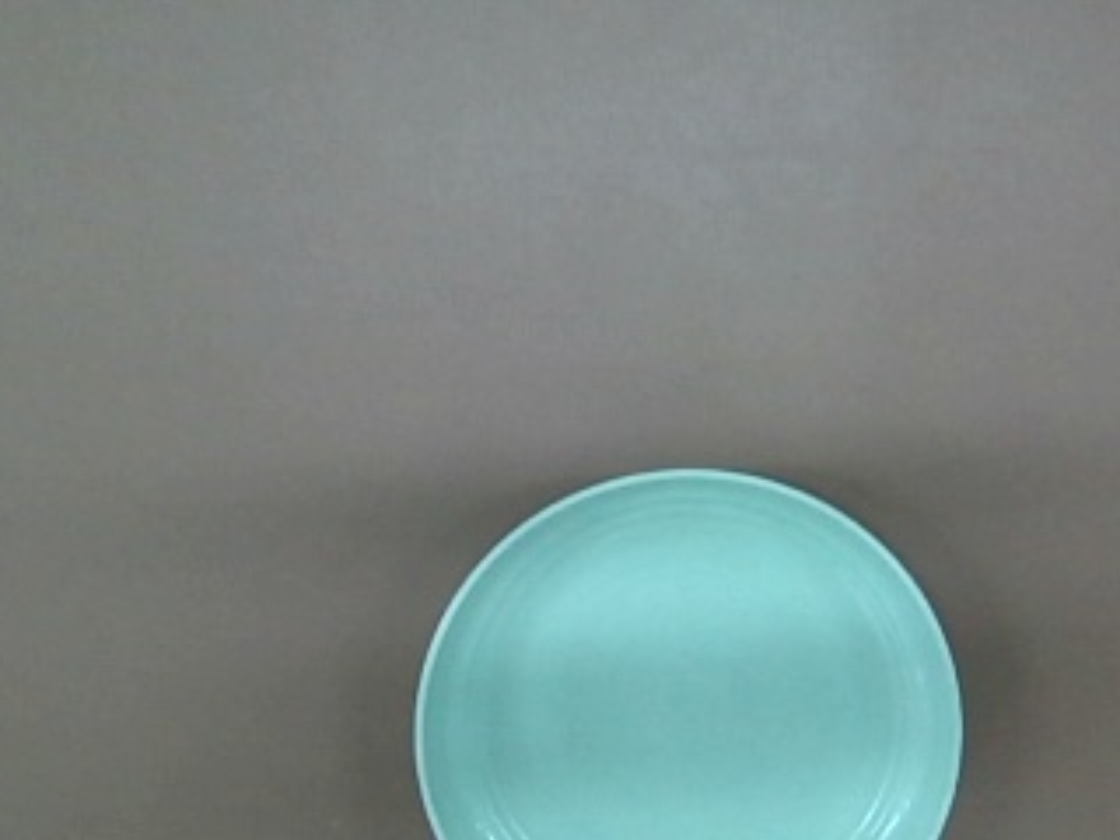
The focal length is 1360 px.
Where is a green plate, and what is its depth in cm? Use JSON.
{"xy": [687, 726], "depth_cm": 51.2}
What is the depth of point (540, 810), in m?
0.511
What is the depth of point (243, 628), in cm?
50.7
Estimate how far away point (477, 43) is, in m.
0.488
